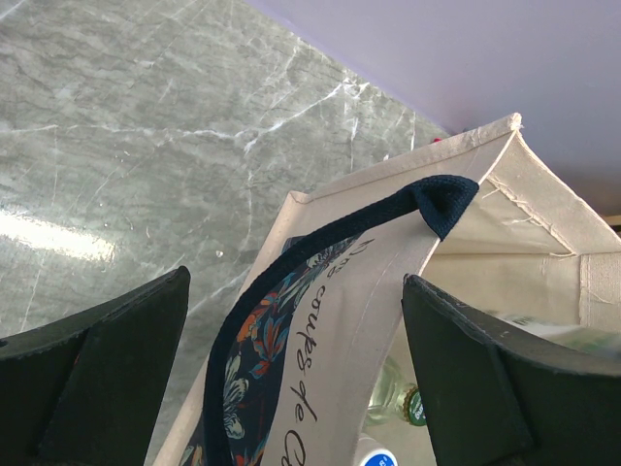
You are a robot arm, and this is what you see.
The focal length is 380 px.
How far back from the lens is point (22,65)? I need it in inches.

Approximately 12.1 in.

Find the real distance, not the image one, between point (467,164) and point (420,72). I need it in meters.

0.306 m or so.

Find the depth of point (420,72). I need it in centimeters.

I'd say 47.0 cm.

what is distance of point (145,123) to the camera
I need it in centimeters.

35.2 cm.

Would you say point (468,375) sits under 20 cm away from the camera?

Yes

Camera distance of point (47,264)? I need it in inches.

Point (47,264) sits about 12.0 in away.

